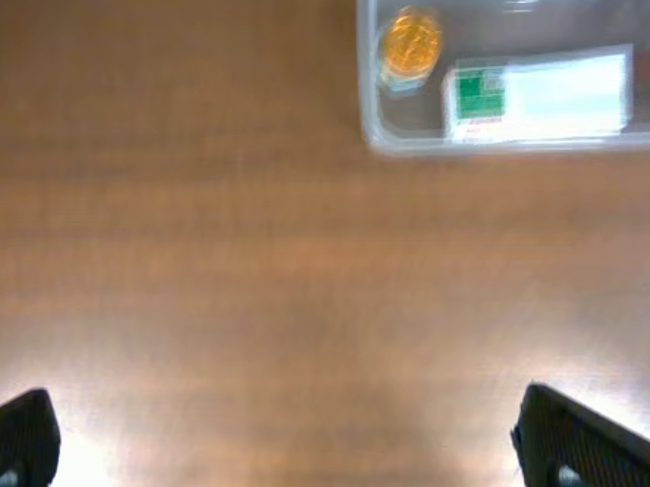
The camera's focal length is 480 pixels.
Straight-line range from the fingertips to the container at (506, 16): 0.38 meters.
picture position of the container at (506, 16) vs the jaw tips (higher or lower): Higher.
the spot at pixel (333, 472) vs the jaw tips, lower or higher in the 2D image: Lower.
